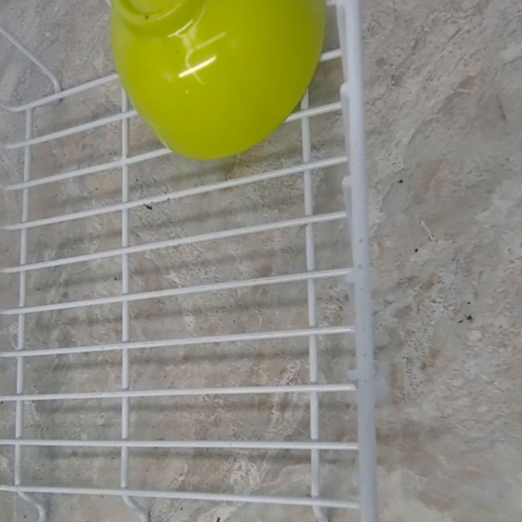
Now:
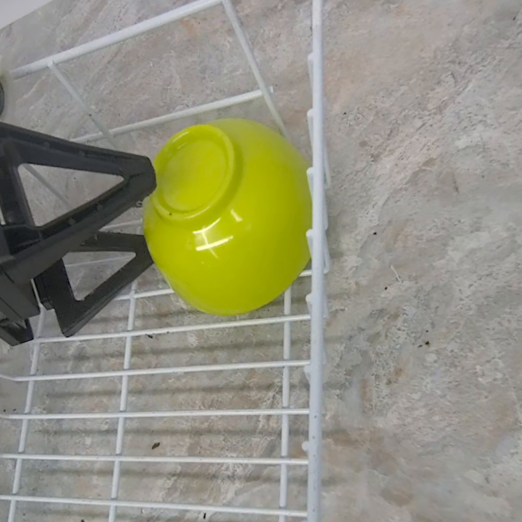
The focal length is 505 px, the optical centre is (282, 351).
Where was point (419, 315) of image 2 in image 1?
[458, 283]
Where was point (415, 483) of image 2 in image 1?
[458, 485]
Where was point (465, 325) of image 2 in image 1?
[516, 294]
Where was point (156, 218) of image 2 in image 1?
moved
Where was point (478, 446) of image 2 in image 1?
out of view
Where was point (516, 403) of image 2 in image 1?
out of view
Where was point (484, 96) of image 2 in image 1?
out of view
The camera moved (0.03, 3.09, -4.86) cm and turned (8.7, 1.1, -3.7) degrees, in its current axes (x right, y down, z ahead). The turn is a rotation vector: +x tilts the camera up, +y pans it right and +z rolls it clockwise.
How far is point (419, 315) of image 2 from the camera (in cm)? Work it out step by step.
In image 1: (458, 283)
Lens distortion: small
With the camera's turn undone = (458, 283) rotated by (-8.7, -1.1, 3.7) degrees = (447, 371)
Parallax in y = 371 - 315 = 56 px
Pixels from centre = 371 - 351 = 20 px
Depth = (focal length * move down - pixels from centre * move ahead) / parallax = (505 * 3.09 - 20 * (-4.86)) / 56 = (1560.45 - (-97.2)) / 56 = 1657.65 / 56 = 29.6 cm
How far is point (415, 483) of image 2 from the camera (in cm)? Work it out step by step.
In image 1: (458, 485)
Lens distortion: small, but non-square pixels can throw off triangulation
Depth: about 27.0 cm
